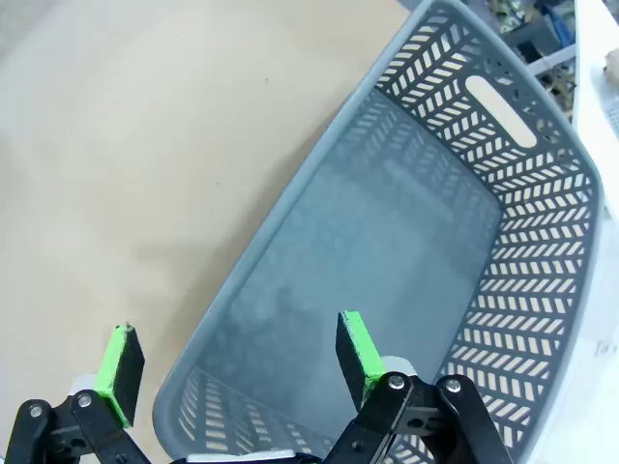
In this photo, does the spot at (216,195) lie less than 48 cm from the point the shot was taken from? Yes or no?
Yes.

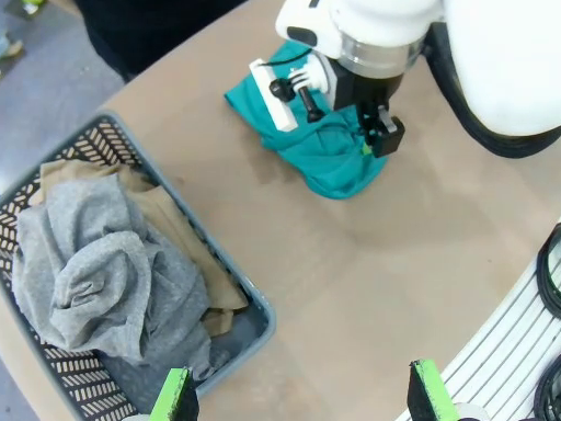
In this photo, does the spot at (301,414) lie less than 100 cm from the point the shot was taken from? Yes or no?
Yes.

